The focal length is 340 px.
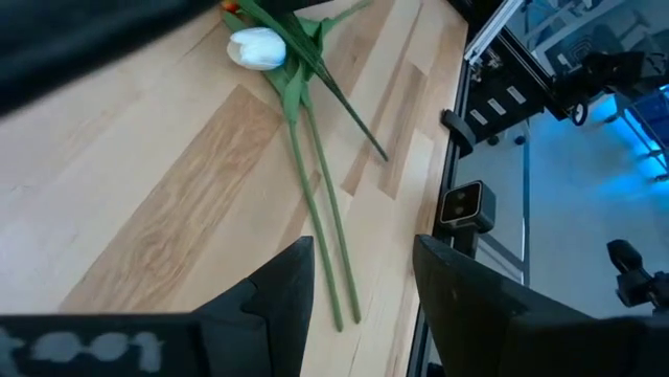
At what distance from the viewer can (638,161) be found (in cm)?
407.6

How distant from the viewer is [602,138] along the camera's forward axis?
12.101 ft

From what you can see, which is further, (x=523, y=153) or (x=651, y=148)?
(x=651, y=148)

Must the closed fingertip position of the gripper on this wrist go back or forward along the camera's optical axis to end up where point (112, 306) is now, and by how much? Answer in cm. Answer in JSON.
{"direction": "forward", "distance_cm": 7.3}

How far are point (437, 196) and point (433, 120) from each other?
10.7cm

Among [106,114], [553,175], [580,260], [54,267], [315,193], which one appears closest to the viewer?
[54,267]

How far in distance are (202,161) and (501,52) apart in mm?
602

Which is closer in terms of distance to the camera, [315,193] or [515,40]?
[315,193]

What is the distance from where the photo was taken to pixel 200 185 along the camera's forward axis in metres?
0.233

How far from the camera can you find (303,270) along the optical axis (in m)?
0.082

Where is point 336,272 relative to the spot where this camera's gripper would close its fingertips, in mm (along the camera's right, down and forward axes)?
(-11, 45, 160)

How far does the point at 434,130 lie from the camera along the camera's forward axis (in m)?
0.419

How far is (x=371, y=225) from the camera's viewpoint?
307mm

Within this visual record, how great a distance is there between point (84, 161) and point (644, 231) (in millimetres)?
4537

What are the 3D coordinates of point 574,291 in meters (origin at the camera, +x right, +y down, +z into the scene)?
(1.547, 0.649, 2.180)

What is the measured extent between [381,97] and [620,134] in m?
5.000

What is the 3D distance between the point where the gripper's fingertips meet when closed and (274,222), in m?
0.156

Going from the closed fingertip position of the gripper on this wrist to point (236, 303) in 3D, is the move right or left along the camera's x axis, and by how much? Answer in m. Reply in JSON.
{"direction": "left", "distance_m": 0.029}

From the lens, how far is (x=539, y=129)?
283.3 centimetres

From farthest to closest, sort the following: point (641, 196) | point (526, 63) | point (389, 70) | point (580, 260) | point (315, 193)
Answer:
1. point (641, 196)
2. point (580, 260)
3. point (526, 63)
4. point (389, 70)
5. point (315, 193)

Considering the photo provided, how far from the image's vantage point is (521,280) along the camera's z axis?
189.8 centimetres

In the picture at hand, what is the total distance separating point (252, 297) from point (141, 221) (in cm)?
17.4

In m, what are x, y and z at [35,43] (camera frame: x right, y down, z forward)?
(-0.185, -0.091, 0.206)

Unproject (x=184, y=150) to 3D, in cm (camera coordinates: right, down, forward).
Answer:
(-10.6, -2.9, 23.5)

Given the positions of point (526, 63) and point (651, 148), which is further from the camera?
point (651, 148)

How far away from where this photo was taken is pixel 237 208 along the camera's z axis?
0.242 metres

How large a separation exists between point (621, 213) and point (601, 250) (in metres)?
0.884
